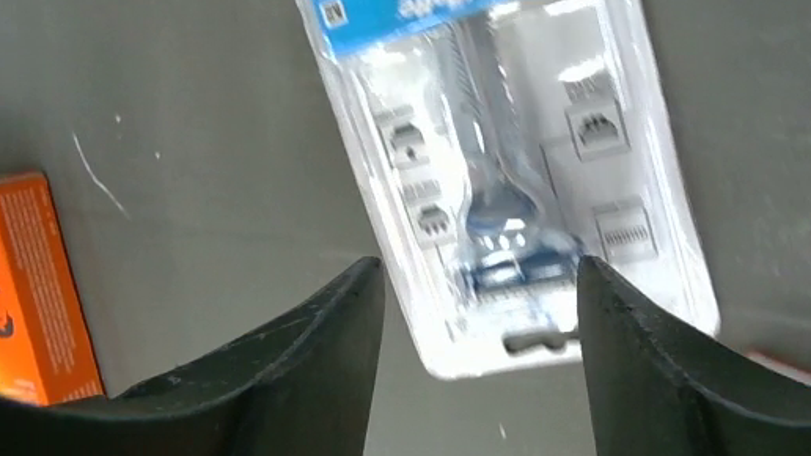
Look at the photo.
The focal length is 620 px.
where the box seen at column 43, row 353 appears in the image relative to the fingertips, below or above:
below
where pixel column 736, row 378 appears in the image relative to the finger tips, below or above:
below
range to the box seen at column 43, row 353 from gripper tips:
20.8cm
